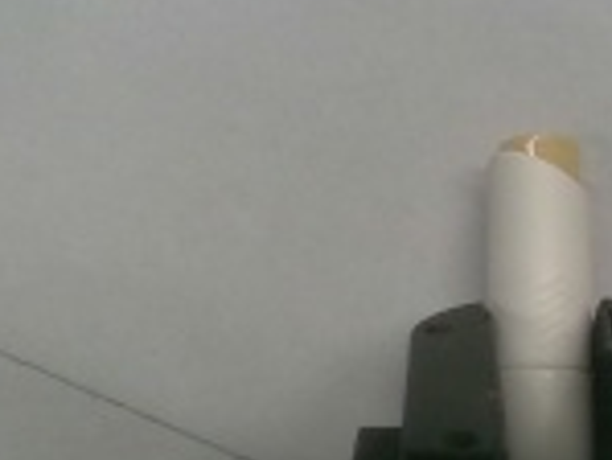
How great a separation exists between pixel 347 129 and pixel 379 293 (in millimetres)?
23

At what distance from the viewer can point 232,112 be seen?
12.6 centimetres

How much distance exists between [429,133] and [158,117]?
3.7cm

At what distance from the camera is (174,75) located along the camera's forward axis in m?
0.129

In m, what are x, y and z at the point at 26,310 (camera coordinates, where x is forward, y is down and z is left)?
(0.124, 0.011, 0.036)

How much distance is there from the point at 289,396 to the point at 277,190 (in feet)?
0.089

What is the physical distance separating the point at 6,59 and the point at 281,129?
0.040 meters

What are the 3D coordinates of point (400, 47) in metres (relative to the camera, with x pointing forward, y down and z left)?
(0.124, -0.025, -0.013)

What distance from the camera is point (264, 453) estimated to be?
113 millimetres

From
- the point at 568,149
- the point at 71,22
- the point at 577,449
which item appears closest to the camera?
the point at 577,449

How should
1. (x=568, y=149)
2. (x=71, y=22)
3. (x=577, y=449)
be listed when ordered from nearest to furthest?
(x=577, y=449), (x=568, y=149), (x=71, y=22)

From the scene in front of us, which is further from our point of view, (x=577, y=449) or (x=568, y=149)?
(x=568, y=149)

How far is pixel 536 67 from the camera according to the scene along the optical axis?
119 mm

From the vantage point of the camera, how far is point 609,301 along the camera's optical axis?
0.294ft

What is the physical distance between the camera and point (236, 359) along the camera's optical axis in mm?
117

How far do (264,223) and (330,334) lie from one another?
0.68 inches

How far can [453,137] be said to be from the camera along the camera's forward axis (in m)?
0.119

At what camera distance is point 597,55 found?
118 millimetres

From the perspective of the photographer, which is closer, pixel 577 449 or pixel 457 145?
pixel 577 449

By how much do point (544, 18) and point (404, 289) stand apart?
0.136 ft

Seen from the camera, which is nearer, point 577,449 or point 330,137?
point 577,449

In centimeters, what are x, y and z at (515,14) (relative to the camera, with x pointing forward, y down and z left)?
(12.2, -2.9, -2.9)

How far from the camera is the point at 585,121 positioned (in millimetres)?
116
